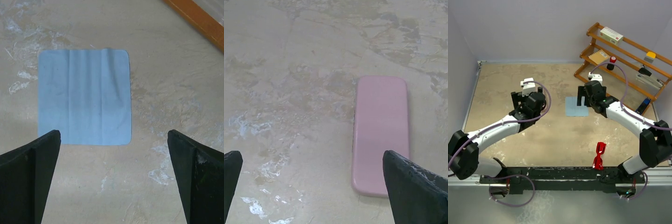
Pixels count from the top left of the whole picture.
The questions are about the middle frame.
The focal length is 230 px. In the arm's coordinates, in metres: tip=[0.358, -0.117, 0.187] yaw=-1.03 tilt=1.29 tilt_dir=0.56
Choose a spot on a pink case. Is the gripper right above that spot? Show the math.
Pink case: at (380, 134)
Going straight down, the gripper lands at: (326, 193)
Error right in the image ≈ 0.072 m
Error up in the image ≈ 0.068 m
Image right, in the arm's axes = (cos(yaw), sin(yaw)) = (cos(-1.03), sin(-1.03)) = (0.515, -0.857)
Image up, in the arm's axes = (-sin(yaw), cos(yaw)) = (0.857, 0.515)
Move = error right * image right + error up * image up = 0.072 * (0.515, -0.857) + 0.068 * (0.857, 0.515) = (0.095, -0.027) m
New position = tip + move = (0.358, -0.117) + (0.095, -0.027) = (0.453, -0.144) m
Length of the move = sqrt(0.095^2 + (-0.027)^2) = 0.099 m
Lined up (within 0.02 m)? 0.099 >= 0.02, so no
